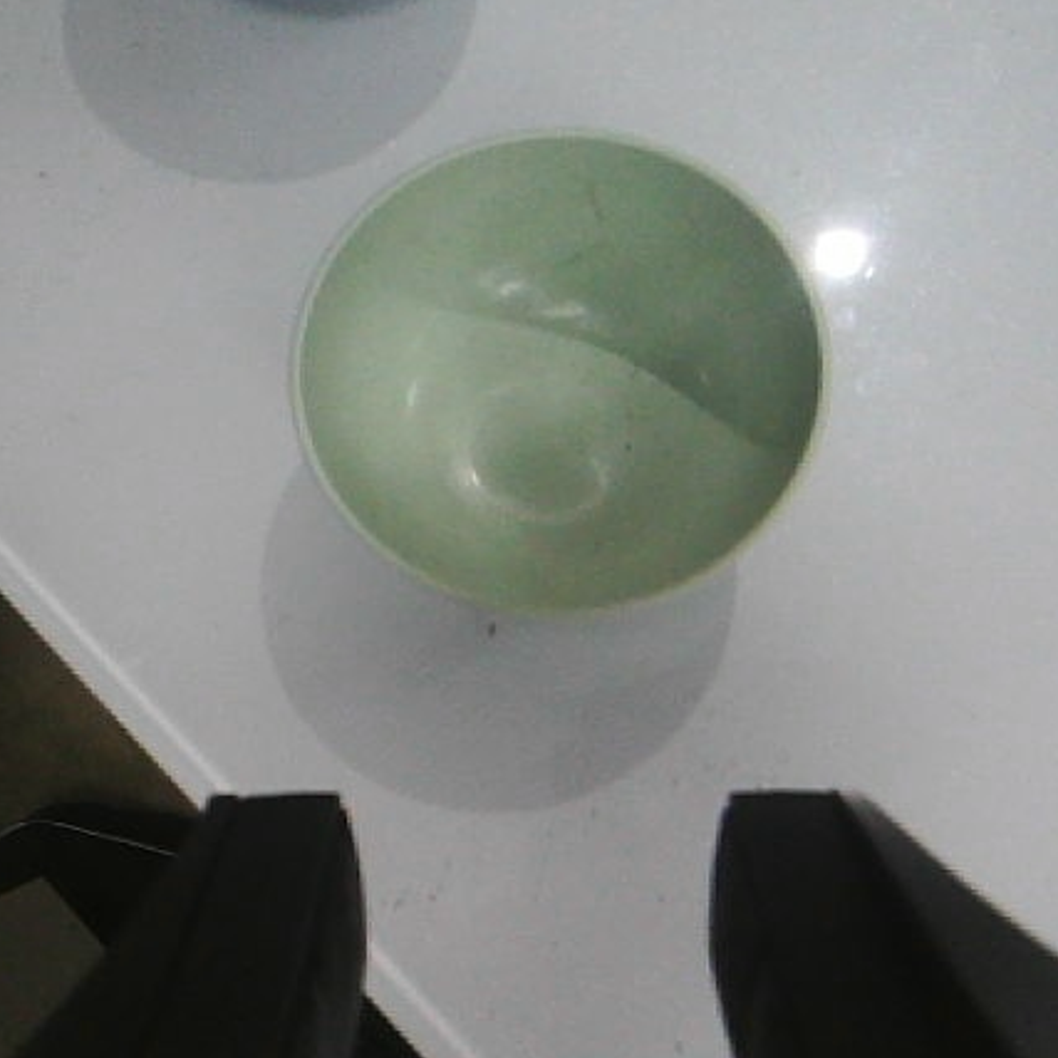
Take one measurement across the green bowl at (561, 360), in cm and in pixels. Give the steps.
Real size ~ 13.0 cm
Opposite edges: (296, 372), (821, 372)
Apparent size = 821 - 296 = 525 px
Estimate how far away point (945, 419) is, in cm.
36.0
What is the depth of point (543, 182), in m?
0.329
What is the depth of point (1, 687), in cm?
113.7
